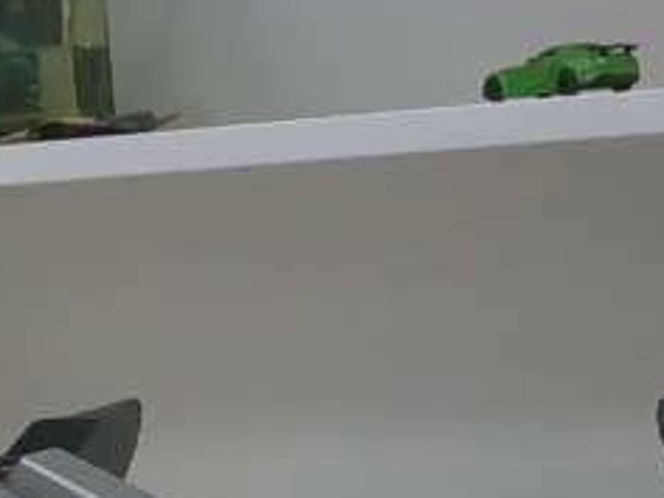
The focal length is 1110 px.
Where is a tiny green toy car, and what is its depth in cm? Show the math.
Pixel: (569, 68)
Edge pixels: (489, 75), (638, 64)
Apparent size = √((638 - 489)² + (75 - 64)²) = 149 px
Physical size ≈ 7.3 cm
Distance from the camera = focal length · physical size / apparent size = 1110 · 7.3 / 149 = 54.4 cm
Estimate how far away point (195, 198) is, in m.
0.736
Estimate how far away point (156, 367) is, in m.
0.748
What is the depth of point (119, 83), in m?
0.744
